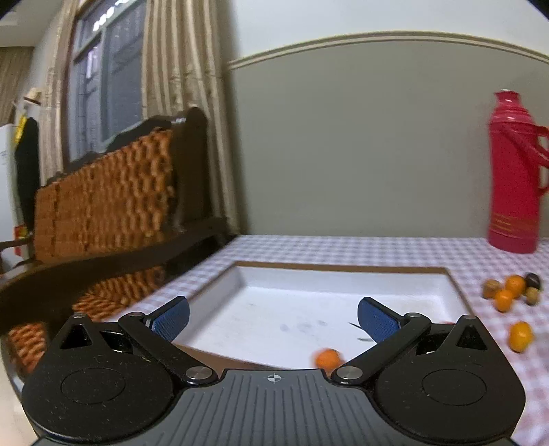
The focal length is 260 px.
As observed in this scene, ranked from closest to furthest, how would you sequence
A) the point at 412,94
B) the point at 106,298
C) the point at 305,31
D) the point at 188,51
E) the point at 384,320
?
the point at 384,320, the point at 412,94, the point at 305,31, the point at 188,51, the point at 106,298

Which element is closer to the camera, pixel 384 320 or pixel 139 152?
pixel 384 320

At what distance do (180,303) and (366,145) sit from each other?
60.7cm

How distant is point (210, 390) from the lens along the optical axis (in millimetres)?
54

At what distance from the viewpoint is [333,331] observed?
27.5cm

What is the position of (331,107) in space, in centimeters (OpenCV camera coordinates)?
(15.0, -33.5, 59.7)

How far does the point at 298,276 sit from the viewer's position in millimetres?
372

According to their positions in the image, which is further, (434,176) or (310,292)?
(434,176)

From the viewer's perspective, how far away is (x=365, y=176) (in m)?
0.61

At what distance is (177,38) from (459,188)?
0.96 metres

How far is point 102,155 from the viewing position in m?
0.81

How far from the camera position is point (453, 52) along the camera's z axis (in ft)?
1.35

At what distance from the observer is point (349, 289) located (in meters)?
0.35

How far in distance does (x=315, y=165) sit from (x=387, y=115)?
23.7 centimetres

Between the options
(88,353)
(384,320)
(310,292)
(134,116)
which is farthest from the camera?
(134,116)

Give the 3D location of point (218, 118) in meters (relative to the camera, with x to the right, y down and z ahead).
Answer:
(-0.160, -0.340, 0.674)

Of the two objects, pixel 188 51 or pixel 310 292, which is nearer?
pixel 310 292

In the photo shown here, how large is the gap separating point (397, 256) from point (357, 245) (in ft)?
0.37

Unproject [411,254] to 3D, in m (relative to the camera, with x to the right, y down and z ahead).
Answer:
(0.279, 0.038, 0.467)

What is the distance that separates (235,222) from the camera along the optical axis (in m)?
0.76

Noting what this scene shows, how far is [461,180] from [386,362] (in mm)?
650

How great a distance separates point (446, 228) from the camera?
553 mm

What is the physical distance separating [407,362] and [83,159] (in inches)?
52.01
